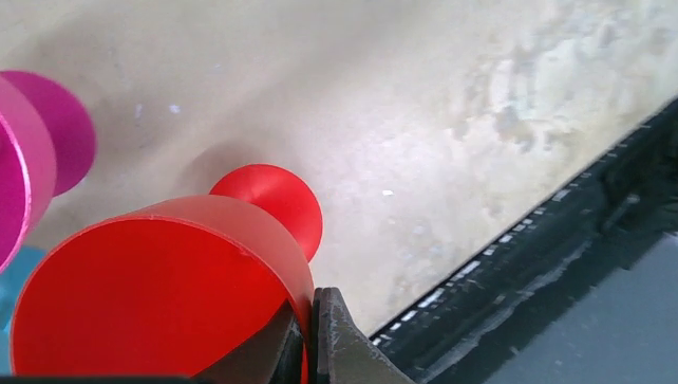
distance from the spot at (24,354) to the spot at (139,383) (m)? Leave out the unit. 0.112
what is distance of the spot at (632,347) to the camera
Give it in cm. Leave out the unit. 48.1
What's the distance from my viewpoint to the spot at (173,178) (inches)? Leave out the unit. 11.9
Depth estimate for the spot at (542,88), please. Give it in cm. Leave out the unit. 39.1
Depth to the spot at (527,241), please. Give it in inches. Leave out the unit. 16.1
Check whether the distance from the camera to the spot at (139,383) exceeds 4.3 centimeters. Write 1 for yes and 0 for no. 0
